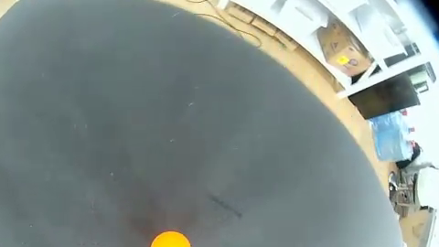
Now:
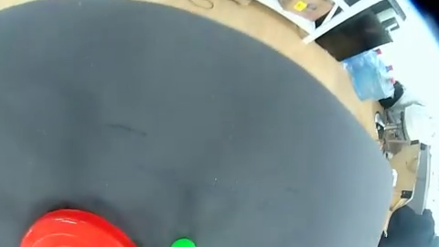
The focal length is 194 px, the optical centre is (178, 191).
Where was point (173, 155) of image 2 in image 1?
[261, 241]
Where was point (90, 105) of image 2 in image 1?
[185, 164]
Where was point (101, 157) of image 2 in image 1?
[188, 232]
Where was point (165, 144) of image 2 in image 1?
[258, 230]
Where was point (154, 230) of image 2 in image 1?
out of view
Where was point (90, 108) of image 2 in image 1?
[185, 168]
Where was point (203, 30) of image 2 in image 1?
[305, 105]
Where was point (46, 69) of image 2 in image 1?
[126, 90]
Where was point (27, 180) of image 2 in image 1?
[78, 230]
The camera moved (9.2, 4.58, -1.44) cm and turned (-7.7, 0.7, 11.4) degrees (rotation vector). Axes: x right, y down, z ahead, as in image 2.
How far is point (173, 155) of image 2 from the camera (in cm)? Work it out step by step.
Same point in image 1: (261, 241)
Lens distortion: too large to triangulate
Depth ≈ 19.5 cm
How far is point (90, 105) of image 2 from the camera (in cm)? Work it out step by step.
Same point in image 1: (185, 164)
Lens distortion: too large to triangulate
Depth ≈ 17.7 cm
